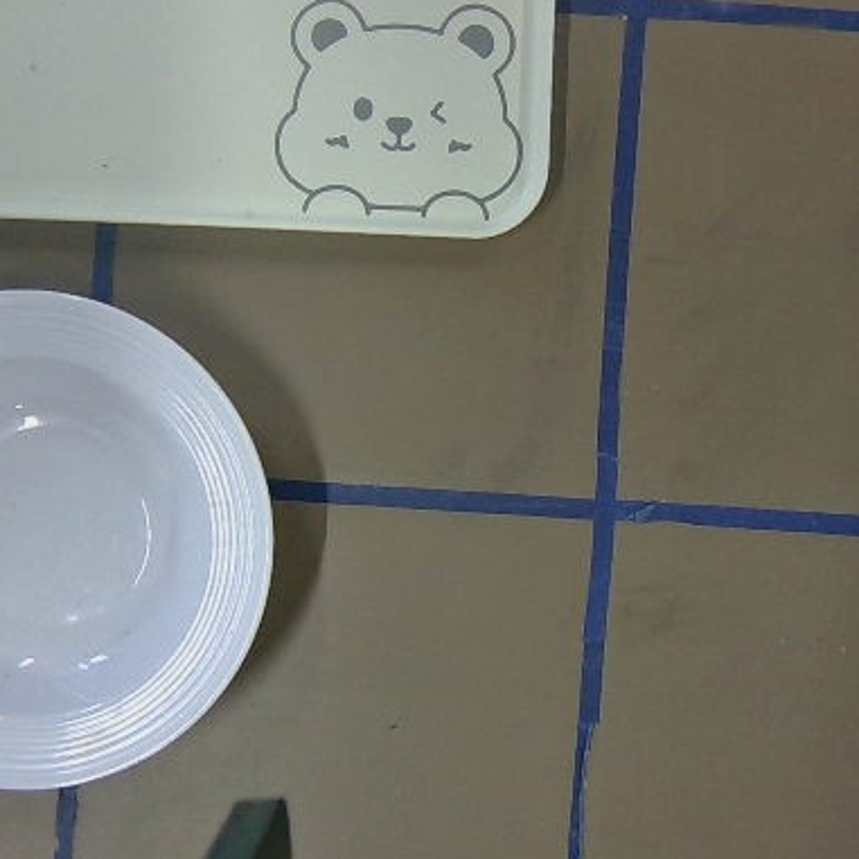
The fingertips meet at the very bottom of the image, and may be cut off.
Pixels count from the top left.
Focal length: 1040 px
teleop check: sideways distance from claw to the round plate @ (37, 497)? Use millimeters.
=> left by 245 mm
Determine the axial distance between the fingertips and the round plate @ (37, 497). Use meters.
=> around 0.337 m
